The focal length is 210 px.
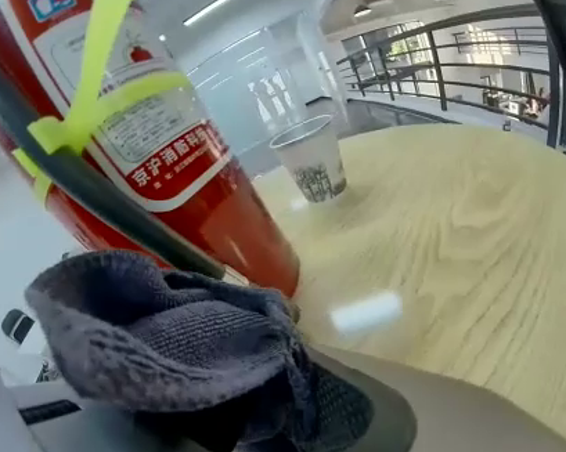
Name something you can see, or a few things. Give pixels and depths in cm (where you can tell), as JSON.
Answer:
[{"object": "cup", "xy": [309, 161], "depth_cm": 22.5}, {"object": "cloth", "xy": [169, 335]}]

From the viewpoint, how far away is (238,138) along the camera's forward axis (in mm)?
5126

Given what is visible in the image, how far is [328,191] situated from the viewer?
0.25 m

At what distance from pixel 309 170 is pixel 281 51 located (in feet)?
18.37

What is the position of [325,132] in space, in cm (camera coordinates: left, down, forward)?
(-4.6, -10.1, 21.4)

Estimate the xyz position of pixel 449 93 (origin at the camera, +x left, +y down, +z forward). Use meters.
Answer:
(-1.826, -1.494, 1.769)

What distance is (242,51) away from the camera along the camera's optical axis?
397.7 centimetres

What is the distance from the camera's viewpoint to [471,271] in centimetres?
11.5

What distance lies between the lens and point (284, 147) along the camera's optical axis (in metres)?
0.22

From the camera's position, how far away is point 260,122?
16.072ft

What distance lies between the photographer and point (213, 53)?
3.95 metres

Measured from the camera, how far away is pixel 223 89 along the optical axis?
445.8 cm
